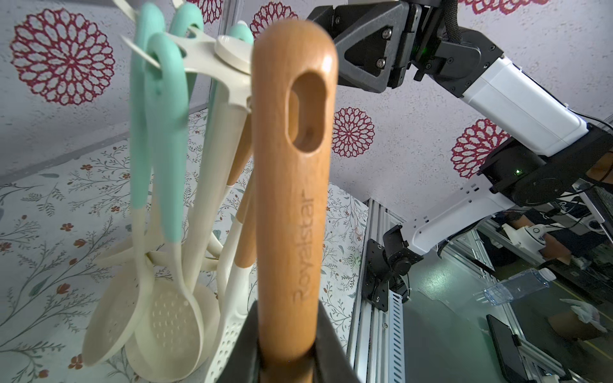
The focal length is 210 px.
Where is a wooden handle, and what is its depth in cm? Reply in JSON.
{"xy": [294, 61], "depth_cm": 4.6}
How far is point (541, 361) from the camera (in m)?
0.616
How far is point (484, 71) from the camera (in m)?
0.252
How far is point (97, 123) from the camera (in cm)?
51.3
